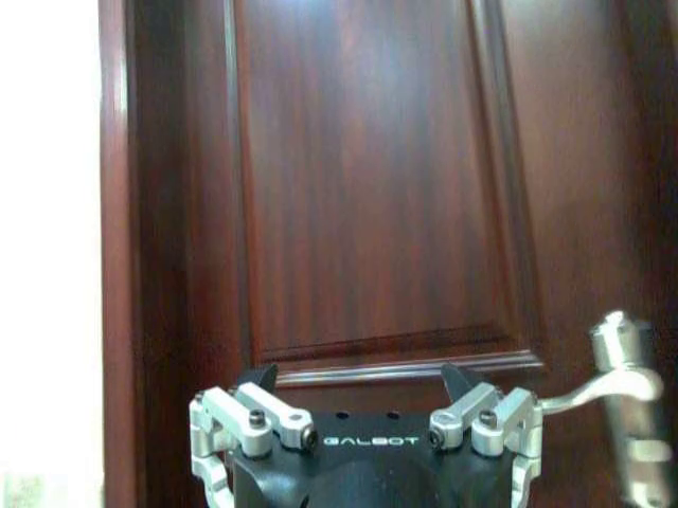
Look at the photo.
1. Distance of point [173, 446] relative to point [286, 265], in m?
0.274
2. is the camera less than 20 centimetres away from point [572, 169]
No.
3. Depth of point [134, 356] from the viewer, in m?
0.504
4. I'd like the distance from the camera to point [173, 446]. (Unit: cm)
53.0
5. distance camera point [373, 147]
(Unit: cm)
46.5
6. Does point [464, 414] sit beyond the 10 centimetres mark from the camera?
Yes.
